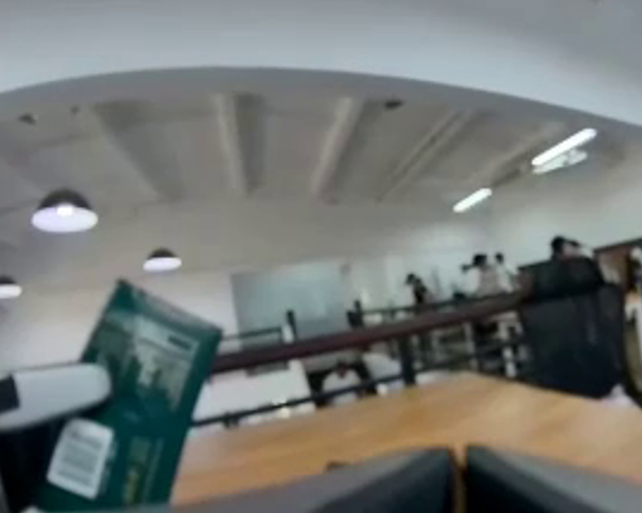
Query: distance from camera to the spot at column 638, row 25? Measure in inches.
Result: The spot at column 638, row 25 sits about 91.3 inches away.
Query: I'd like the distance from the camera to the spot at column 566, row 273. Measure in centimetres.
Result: Around 132.6 centimetres.
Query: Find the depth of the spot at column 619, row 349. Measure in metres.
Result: Close to 1.118 metres.
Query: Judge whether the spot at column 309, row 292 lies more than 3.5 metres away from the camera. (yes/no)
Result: Yes
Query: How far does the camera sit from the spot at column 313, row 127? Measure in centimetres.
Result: Estimated at 547.4 centimetres.
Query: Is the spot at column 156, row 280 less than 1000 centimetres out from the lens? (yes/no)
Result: Yes
